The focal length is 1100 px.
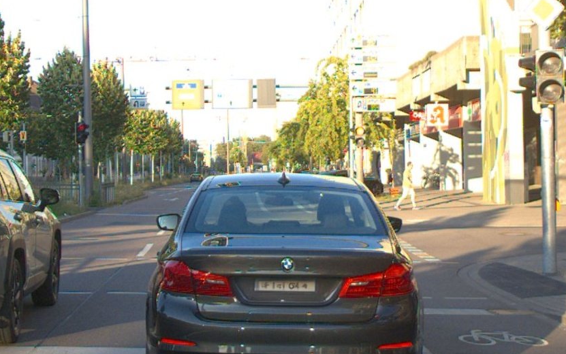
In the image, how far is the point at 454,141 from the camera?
62.8 meters

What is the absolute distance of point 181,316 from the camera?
655 centimetres

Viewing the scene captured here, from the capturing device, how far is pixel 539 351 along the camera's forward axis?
945 cm

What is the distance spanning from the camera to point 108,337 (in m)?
9.73

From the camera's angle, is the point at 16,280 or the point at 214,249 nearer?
the point at 214,249

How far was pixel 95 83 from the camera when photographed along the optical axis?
52.3 meters

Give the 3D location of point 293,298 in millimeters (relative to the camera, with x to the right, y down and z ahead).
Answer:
(64, 686, 6555)

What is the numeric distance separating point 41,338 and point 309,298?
4027 millimetres

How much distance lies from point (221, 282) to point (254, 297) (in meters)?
0.22

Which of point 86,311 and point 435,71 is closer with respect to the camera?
point 86,311

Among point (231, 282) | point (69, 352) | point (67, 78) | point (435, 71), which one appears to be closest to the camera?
point (231, 282)

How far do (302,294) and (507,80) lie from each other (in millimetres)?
35948

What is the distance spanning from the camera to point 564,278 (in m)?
14.9

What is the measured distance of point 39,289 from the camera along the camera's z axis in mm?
11719

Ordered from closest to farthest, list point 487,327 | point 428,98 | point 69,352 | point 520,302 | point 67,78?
point 69,352, point 487,327, point 520,302, point 67,78, point 428,98

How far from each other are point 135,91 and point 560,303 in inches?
2505

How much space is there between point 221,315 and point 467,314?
225 inches

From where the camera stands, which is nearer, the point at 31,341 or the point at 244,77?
the point at 31,341

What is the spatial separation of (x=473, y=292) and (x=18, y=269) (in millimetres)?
6420

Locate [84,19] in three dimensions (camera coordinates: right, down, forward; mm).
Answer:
(-8046, -6085, 44073)

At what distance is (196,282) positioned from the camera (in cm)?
662

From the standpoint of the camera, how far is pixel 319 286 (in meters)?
6.65

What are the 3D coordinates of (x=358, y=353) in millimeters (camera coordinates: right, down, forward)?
(437, 979, 6448)
